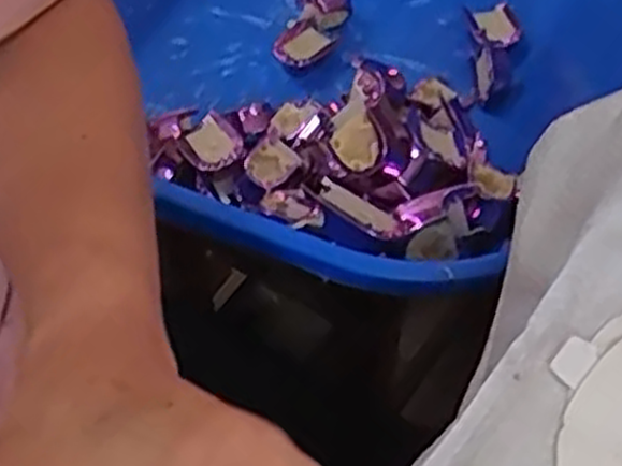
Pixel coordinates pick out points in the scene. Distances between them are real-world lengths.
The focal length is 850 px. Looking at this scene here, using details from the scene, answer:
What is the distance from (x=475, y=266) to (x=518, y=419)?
0.128 m

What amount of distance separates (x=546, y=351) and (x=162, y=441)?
0.155m

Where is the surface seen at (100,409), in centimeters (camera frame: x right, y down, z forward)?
(-4.8, 4.0, 19.1)

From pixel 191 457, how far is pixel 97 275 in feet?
0.276

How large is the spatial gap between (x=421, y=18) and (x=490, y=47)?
0.280 ft

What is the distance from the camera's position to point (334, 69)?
69.9 centimetres

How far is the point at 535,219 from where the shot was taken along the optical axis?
1.165ft

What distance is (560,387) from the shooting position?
0.279m

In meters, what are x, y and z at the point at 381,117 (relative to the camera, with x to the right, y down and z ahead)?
(0.036, -0.059, 0.434)

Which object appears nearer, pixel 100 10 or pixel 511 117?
pixel 100 10

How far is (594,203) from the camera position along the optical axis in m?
0.321

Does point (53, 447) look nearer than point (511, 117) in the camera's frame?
Yes

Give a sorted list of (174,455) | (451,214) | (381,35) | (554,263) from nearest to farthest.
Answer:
(174,455), (554,263), (451,214), (381,35)

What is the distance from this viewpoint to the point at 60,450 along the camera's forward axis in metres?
0.185

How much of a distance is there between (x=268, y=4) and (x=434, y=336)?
37.3 centimetres

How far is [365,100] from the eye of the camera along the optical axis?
442 mm

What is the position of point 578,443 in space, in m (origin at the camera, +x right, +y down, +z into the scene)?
(0.083, 0.066, 0.268)

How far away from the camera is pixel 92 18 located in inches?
12.36

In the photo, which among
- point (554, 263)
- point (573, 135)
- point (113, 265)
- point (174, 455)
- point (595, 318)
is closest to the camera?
point (174, 455)

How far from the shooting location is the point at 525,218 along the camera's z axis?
36.2 cm

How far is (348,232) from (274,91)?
307mm

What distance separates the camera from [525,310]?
34.2 centimetres

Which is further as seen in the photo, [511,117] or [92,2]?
[511,117]
